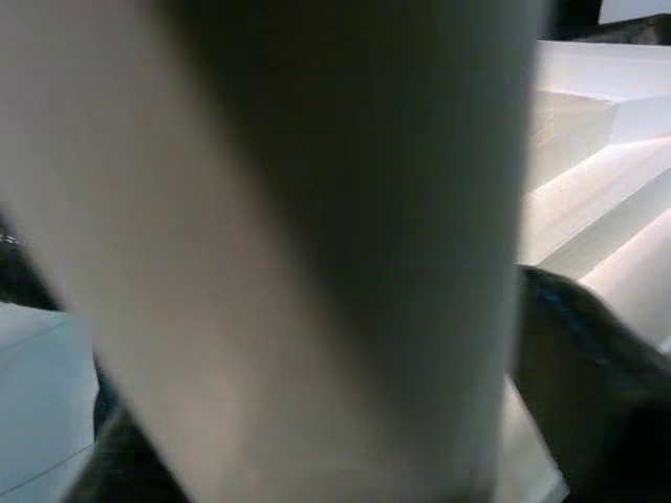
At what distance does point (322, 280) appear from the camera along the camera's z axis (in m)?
0.068

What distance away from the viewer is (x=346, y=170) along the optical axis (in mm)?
61

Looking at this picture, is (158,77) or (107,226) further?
(107,226)

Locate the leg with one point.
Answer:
[315,241]

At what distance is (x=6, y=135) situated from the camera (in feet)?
0.182

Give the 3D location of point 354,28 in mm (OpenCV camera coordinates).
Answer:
(1, -15, 29)

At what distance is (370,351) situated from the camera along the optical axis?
0.241 feet

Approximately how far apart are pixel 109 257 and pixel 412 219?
0.176 ft

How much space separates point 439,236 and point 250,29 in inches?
1.84

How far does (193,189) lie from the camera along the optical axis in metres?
0.038

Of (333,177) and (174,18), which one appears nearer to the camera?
(174,18)

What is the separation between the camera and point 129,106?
0.115 feet

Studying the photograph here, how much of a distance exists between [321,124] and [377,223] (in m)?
0.017

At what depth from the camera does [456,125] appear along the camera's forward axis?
61mm

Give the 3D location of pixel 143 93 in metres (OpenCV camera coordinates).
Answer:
(-0.016, -0.013, 0.035)

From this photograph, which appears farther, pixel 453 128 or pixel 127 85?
pixel 453 128

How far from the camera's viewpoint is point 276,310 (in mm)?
57

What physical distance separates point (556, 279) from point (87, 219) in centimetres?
9.0
